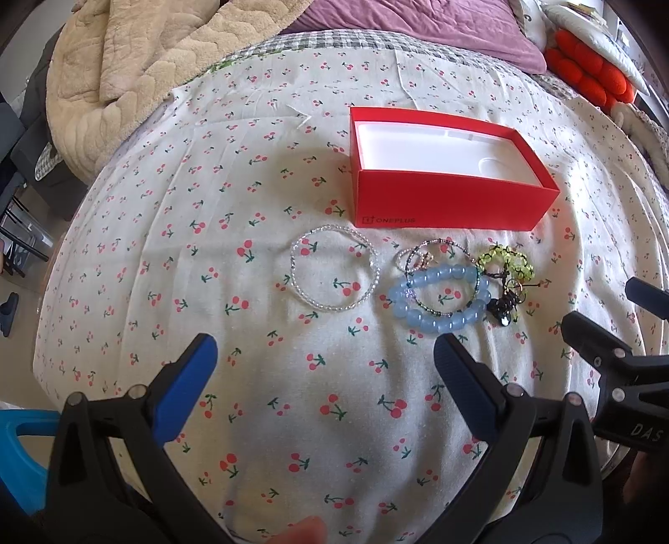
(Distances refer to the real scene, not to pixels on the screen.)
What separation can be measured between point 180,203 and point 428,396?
0.269 metres

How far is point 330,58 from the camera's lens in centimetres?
31.5

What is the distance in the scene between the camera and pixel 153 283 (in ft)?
0.608

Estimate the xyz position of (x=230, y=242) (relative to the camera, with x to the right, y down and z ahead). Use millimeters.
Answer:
(-73, -17, 192)

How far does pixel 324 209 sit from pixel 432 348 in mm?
130

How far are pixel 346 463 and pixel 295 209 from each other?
18.5cm

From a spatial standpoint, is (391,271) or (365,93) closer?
(391,271)

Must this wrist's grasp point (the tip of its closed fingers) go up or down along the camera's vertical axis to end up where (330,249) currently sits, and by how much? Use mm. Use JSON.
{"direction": "up", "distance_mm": 45}

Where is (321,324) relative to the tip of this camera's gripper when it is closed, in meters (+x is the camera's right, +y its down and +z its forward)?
(-0.001, 0.004, 0.030)

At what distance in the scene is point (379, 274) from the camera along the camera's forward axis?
0.177 m

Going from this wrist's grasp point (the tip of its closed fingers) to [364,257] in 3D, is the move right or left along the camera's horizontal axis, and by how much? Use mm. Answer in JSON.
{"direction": "right", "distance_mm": 30}

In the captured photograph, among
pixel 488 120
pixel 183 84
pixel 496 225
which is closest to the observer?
pixel 496 225

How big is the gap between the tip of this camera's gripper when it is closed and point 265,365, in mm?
49

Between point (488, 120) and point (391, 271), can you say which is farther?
point (488, 120)

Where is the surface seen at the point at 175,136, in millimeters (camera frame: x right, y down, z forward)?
(-210, -181, 288)

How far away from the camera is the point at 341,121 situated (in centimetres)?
26.2

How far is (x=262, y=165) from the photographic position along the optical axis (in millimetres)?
231

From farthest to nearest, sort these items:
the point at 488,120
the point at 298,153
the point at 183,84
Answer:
the point at 183,84, the point at 488,120, the point at 298,153

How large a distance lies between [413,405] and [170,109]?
0.542 m

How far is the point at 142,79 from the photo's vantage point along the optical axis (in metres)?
0.329

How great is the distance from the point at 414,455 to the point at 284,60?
1.646ft

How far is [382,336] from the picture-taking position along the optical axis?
0.156 meters

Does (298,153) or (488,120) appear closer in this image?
(298,153)

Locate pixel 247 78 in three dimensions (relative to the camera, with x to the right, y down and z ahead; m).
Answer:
(-0.125, -0.303, 0.329)

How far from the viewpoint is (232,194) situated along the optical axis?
219 millimetres

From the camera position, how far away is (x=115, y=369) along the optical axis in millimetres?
154

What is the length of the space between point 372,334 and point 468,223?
0.120 metres
